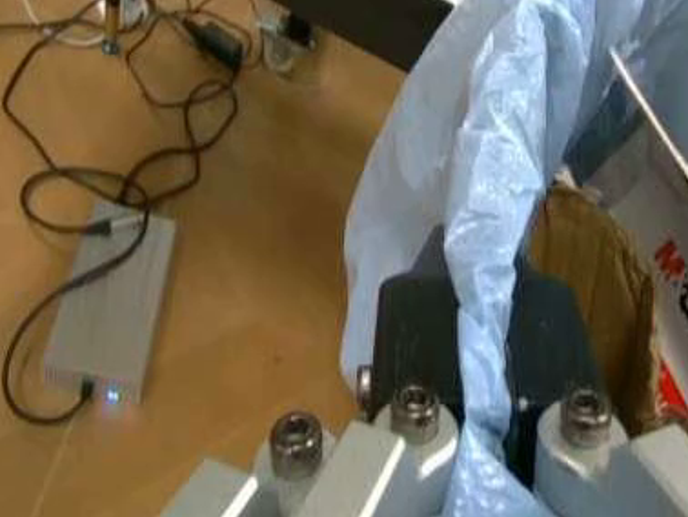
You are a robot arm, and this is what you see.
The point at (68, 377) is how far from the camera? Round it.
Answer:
36 inches.
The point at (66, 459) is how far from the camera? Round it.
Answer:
34 inches.
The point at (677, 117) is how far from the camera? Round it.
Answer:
7 inches.
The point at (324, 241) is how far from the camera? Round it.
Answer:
48 inches.
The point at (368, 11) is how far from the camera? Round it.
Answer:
11 inches.
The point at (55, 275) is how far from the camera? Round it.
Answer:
40 inches.
